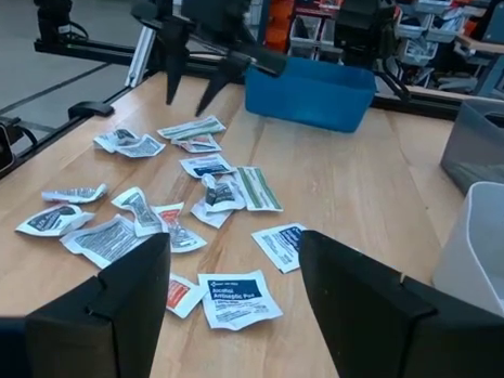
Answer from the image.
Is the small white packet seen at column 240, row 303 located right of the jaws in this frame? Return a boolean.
True

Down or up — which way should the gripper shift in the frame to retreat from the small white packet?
up

